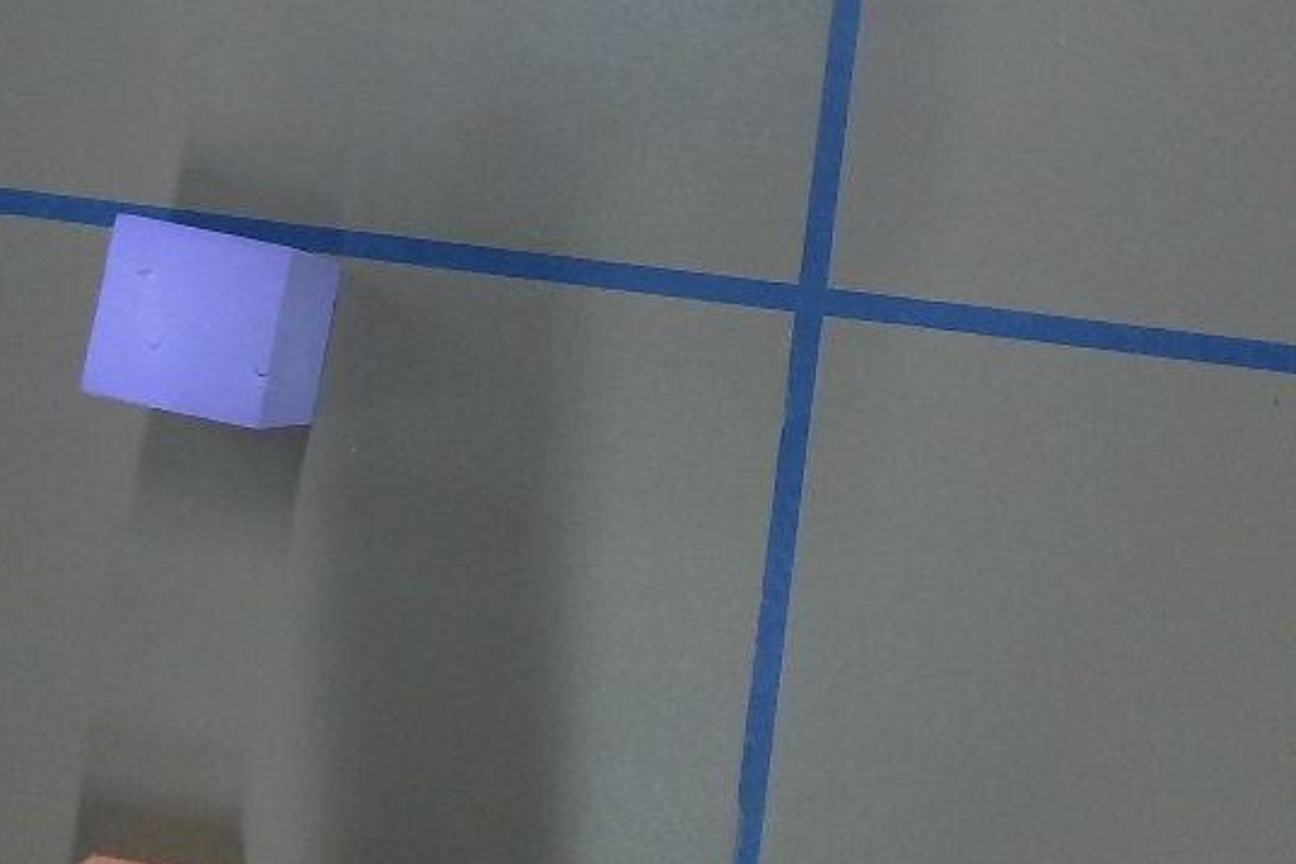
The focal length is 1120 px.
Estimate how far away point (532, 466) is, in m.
0.41
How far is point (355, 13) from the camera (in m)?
0.43
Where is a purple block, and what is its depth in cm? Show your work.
Pixel: (213, 322)
Opposite edges: (97, 302), (324, 348)
Apparent size = √((324 - 97)² + (348 - 302)²) = 232 px
True size ≈ 8.0 cm
Depth = focal length · true size / apparent size = 1120 · 8.0 / 232 = 38.6 cm
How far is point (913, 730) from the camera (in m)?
0.40
